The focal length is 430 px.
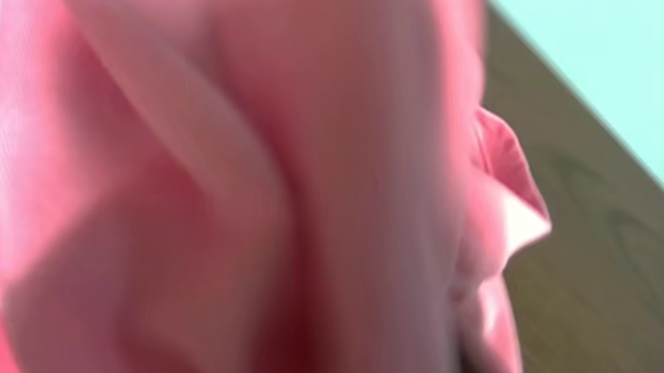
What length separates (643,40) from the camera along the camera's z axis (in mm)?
374

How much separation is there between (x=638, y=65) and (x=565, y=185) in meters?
0.13

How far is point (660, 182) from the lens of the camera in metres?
0.47

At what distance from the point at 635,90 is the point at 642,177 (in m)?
0.11

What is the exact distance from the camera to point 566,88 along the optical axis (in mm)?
443

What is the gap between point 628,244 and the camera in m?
0.43

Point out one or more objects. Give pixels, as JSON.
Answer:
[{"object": "pink cloth", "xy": [235, 191]}]

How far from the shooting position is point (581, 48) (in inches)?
16.23

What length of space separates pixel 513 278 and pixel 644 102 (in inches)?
9.46

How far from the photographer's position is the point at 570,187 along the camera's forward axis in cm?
40.7

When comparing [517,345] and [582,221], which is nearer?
[517,345]

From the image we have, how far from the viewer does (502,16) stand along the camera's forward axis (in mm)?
425

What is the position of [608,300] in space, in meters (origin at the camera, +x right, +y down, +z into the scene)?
(0.263, 0.109, 0.394)

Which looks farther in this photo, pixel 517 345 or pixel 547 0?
pixel 547 0

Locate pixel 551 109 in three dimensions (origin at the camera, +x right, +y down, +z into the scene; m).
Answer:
(0.224, -0.078, 0.424)

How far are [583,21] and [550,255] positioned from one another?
225 mm

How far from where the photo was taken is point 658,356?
407 mm
